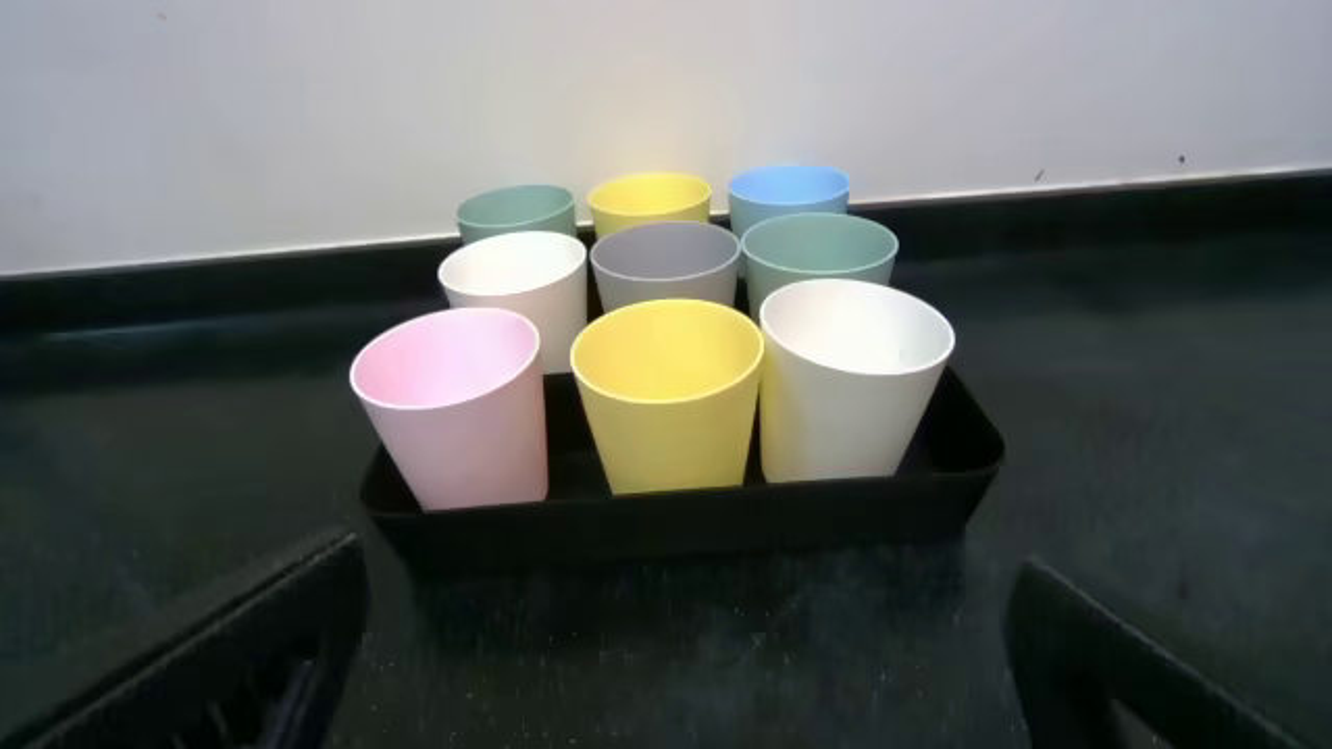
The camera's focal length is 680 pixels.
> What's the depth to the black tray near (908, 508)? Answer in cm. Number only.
26.4
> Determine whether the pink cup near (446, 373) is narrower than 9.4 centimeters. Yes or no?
yes
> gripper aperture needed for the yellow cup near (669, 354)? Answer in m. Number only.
0.061
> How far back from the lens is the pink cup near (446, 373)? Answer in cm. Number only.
28.1
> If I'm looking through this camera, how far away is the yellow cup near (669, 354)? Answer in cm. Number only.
28.6
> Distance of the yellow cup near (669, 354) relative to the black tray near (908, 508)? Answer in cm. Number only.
11.4
